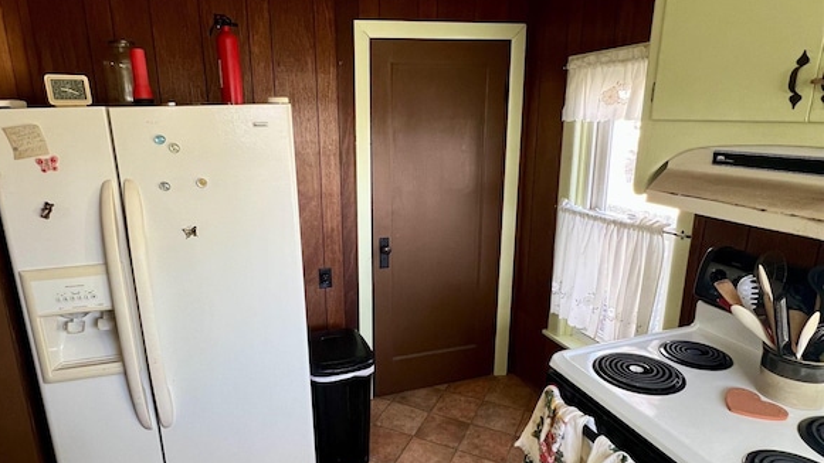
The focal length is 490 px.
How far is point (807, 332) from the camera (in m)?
1.291
